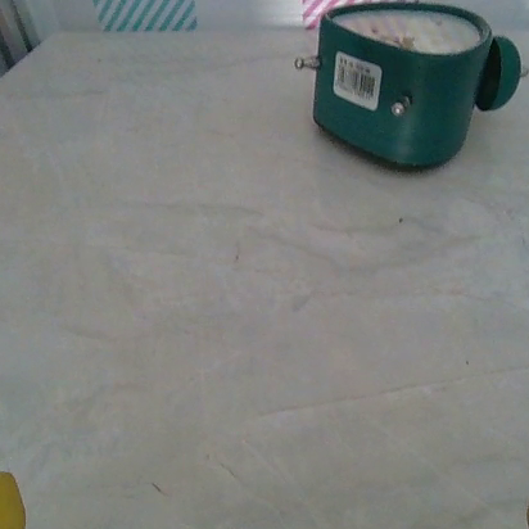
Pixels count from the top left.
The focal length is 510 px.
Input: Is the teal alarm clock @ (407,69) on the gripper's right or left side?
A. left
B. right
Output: B
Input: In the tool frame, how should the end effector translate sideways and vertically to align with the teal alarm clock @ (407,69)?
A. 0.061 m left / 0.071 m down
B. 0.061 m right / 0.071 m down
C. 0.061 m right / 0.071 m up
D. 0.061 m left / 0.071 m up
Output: C
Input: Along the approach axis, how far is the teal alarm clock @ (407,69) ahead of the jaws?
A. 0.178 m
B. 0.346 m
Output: A
